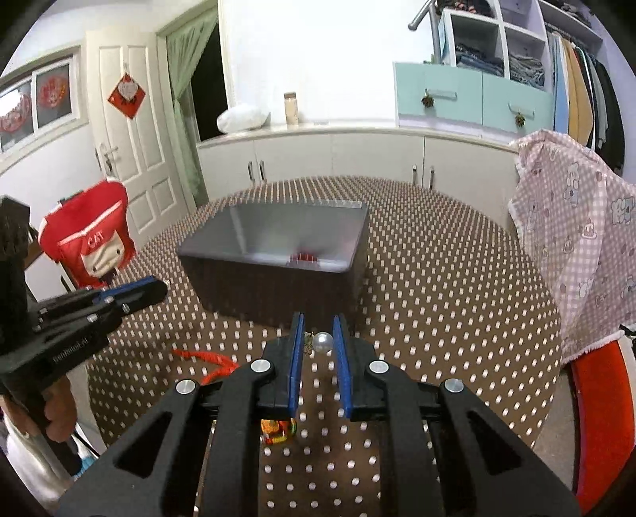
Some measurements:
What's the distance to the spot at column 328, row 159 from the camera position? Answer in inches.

37.8 inches

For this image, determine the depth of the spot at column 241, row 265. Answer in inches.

6.2 inches

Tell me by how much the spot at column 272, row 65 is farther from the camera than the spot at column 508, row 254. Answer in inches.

36.4 inches

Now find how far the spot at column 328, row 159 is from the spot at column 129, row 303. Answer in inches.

37.8 inches

